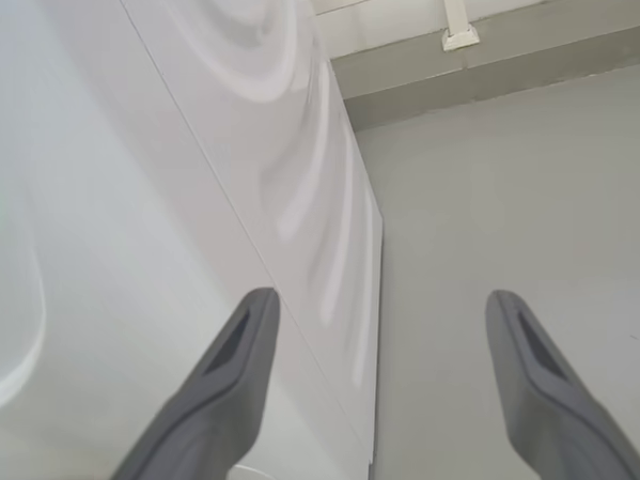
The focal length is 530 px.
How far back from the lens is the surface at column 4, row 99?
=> 9.3 inches
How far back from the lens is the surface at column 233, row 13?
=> 15.1 inches
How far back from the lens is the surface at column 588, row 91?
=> 36.4 inches
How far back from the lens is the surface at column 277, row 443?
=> 15.4 inches
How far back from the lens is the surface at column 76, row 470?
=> 17.4 inches
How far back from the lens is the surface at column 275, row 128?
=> 16.6 inches
